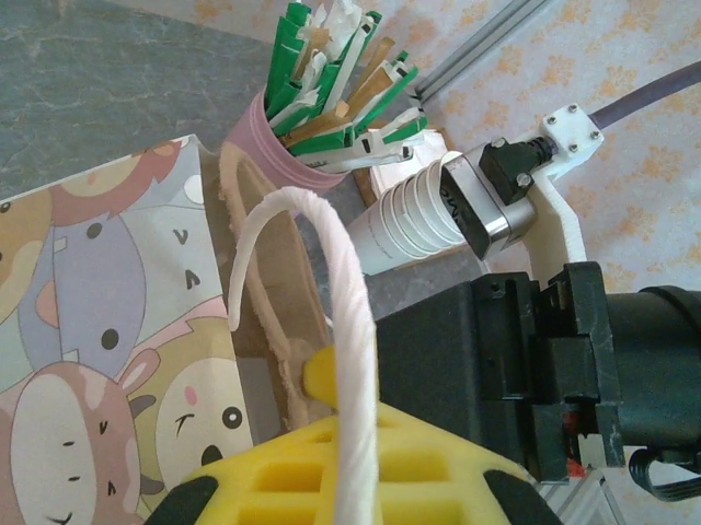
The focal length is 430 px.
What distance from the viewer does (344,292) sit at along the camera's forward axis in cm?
6.5

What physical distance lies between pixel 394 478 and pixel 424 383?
2.99 inches

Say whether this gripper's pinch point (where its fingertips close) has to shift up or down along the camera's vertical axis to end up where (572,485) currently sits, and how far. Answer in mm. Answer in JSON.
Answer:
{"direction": "down", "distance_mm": 321}

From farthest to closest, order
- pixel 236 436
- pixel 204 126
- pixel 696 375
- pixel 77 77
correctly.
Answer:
pixel 204 126, pixel 77 77, pixel 696 375, pixel 236 436

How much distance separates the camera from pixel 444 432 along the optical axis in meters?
0.076

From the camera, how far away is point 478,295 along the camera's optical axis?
15.1 centimetres

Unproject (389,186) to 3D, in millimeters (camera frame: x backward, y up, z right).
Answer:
(-609, 109, 62)

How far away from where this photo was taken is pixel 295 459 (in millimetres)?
70

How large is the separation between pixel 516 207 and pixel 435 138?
1.920 feet

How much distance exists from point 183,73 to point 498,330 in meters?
0.496

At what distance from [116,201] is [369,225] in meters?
0.350

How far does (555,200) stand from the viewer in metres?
0.164

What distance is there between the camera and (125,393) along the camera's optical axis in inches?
4.80

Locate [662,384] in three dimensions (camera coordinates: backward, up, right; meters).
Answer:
(-0.140, -0.040, 0.104)

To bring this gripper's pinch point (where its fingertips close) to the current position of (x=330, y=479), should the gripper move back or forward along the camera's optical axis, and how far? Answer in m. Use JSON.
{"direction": "back", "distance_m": 0.032}

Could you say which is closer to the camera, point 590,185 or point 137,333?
point 137,333

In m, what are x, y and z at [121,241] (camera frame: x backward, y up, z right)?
(-0.136, 0.007, -0.071)

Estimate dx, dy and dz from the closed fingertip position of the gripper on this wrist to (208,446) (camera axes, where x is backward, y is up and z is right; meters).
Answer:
(-0.021, -0.014, -0.038)

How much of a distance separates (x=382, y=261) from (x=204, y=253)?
0.369 metres

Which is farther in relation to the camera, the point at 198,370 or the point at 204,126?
the point at 204,126

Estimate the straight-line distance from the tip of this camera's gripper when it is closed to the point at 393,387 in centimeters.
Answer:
5.4

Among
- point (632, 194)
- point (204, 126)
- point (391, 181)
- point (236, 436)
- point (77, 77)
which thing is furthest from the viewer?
point (632, 194)

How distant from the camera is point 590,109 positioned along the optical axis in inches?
27.35

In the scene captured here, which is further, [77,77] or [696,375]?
[77,77]

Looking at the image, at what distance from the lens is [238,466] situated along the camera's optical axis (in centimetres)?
6.8

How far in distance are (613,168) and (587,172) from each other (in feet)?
0.127

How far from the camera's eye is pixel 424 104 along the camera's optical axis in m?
0.913
